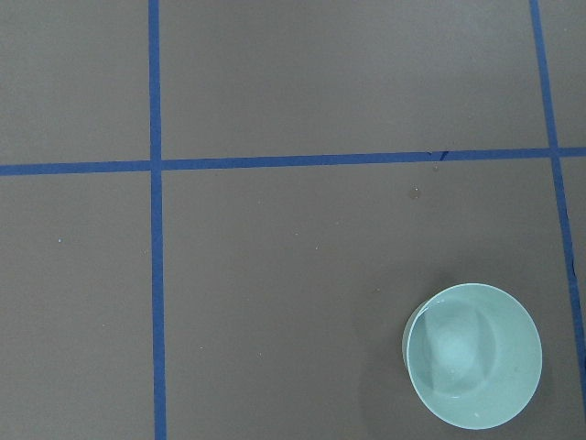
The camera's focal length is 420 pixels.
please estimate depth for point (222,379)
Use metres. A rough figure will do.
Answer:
0.39 metres
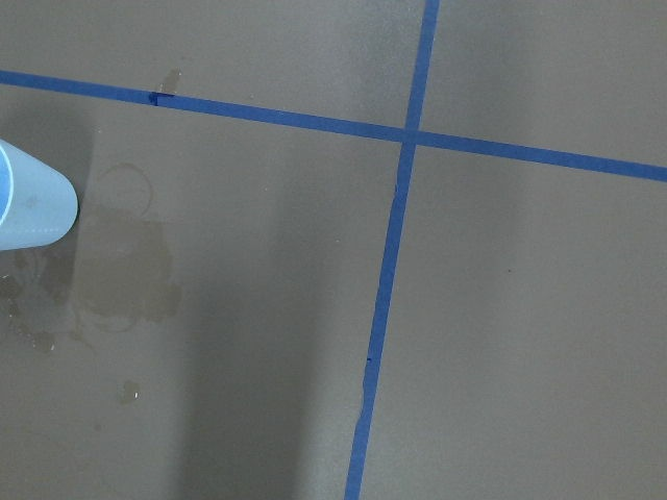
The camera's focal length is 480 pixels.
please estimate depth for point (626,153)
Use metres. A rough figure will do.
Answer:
0.33 metres
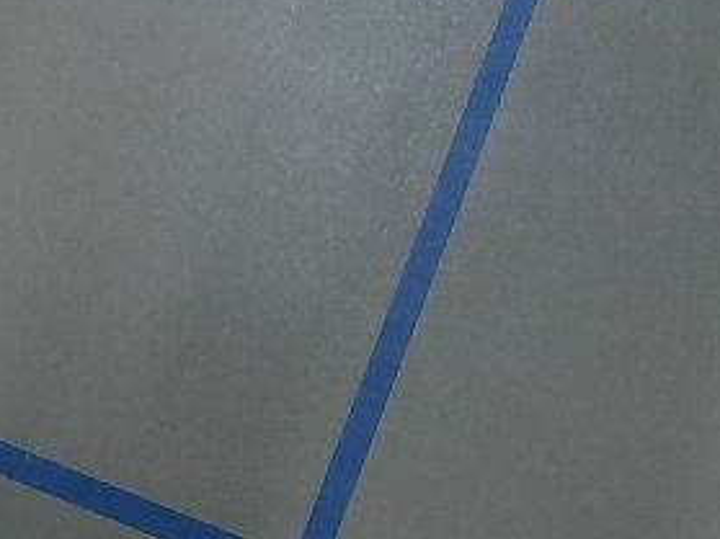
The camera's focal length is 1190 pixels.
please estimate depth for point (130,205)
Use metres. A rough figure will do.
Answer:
0.39 metres
